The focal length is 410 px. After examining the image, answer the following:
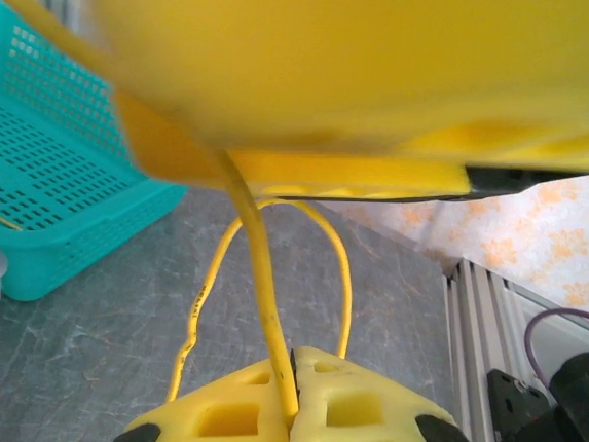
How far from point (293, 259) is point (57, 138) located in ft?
1.034

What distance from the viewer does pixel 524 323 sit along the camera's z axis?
1.792ft

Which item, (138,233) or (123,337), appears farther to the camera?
(138,233)

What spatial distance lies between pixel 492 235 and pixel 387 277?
0.201m

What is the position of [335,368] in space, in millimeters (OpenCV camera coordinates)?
(8, 30, 81)

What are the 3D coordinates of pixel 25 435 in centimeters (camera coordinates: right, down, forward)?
(-16.5, 13.1, 24.3)

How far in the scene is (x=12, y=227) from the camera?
0.351 metres

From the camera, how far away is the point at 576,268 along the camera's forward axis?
0.588 meters

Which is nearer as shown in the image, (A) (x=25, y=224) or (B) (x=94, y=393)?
(B) (x=94, y=393)

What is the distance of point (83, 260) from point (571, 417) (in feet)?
1.323

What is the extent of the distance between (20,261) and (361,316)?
0.321 meters

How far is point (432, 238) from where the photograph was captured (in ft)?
2.069

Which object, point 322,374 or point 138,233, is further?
point 138,233

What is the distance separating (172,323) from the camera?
34.4 centimetres

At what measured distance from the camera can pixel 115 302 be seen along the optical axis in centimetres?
33.8

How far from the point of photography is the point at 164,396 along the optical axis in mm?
294

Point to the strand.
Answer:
[260,284]

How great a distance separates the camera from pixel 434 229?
24.49 inches
